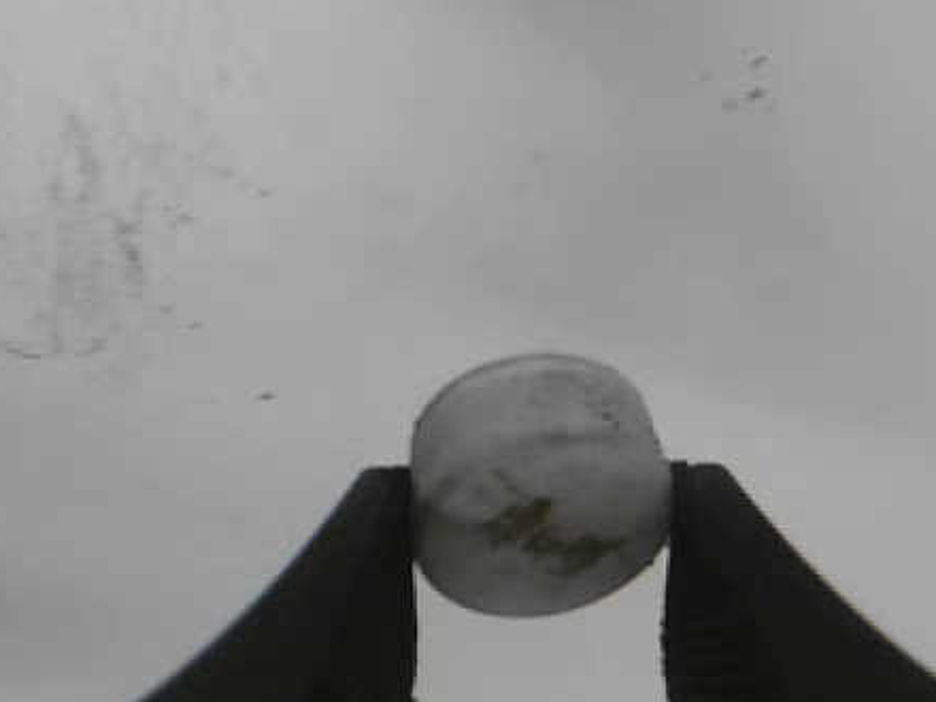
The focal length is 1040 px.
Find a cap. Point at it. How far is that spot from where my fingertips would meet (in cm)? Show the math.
Where the fingertips would meet: pixel (546, 549), depth ≈ 12.1 cm
Cap: pixel (541, 483), depth ≈ 11.2 cm
Forward = object depth − fingertip depth = 11.2 − 12.1 = -0.9 cm
Right of the fingertips ≈ 0.0 cm
Down from the fingertips ≈ -0.9 cm
Total distance = √(forward² + right² + down²) = √((-0.9)² + 0.0² + (-0.9)²) = 1.3 cm
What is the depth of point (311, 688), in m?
0.076
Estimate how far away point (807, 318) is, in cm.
33.8
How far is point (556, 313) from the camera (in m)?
0.320
